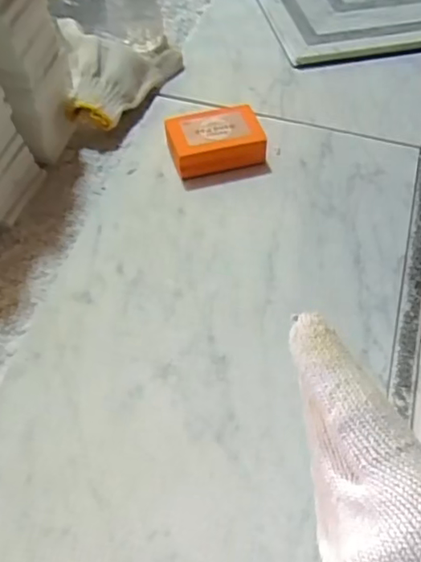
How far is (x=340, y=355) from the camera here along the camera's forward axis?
18.7 cm

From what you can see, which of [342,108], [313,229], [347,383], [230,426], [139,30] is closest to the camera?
[347,383]

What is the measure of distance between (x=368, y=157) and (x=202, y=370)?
0.31 metres

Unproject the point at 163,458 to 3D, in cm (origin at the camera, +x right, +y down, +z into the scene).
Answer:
(-3.4, 13.6, 39.3)

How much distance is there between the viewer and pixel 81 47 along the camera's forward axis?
653 millimetres

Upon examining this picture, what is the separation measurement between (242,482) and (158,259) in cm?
22.6

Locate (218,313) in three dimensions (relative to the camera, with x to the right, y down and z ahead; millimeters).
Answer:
(9, 32, 473)

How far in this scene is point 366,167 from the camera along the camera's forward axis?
1.912 feet

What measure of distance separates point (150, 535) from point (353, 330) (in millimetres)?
235

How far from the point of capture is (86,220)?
559mm

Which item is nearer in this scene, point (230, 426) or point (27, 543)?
point (27, 543)

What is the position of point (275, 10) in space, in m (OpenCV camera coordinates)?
(0.090, -0.338, 0.753)

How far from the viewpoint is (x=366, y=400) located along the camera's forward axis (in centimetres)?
17.4

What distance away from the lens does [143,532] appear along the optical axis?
0.36 m

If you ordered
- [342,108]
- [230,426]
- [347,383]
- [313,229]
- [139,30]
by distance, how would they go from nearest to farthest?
[347,383]
[230,426]
[313,229]
[342,108]
[139,30]

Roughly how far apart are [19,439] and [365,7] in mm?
675

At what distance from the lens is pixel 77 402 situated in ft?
1.40

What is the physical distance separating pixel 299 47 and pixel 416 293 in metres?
0.37

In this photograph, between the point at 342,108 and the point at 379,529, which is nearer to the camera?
the point at 379,529

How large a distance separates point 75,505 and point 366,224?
36.7cm

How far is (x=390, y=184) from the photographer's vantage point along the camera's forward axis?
0.57 m

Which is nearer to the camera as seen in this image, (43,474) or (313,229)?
(43,474)

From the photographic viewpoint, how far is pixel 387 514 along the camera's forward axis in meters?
0.15
